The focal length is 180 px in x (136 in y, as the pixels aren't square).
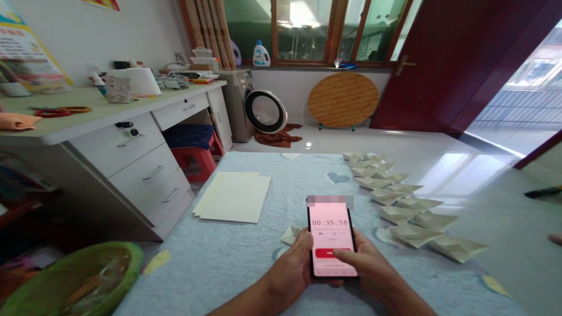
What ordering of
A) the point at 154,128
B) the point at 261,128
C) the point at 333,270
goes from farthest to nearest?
the point at 261,128, the point at 154,128, the point at 333,270

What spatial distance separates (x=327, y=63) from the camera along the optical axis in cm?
191.9

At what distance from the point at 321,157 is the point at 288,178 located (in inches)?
7.69

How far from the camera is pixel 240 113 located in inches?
65.72

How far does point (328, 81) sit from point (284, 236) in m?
2.077

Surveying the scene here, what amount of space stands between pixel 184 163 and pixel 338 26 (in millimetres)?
2313

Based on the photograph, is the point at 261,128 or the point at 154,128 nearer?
the point at 154,128

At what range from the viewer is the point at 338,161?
0.649 metres

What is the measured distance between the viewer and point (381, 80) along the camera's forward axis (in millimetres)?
1886

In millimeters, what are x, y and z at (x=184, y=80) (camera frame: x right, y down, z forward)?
(-506, -540, 920)

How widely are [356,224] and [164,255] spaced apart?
1.296ft

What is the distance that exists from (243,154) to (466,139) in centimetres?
376.3

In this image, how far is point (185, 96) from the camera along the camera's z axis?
904 millimetres

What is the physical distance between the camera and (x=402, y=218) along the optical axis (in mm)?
405

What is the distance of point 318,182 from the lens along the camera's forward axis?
54.4 centimetres

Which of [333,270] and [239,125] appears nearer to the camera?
[333,270]

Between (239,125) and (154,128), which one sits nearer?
(154,128)

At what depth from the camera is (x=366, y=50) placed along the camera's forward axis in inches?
78.13

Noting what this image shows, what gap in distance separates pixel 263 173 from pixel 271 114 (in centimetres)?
133.6

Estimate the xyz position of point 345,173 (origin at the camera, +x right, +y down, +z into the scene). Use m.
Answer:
(0.216, 0.066, 0.584)

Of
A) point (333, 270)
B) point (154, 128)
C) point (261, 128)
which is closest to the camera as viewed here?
point (333, 270)

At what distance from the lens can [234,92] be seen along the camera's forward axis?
1.496 meters

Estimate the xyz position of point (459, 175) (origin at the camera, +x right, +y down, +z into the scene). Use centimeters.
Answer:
(377.7, 49.6, 362.2)
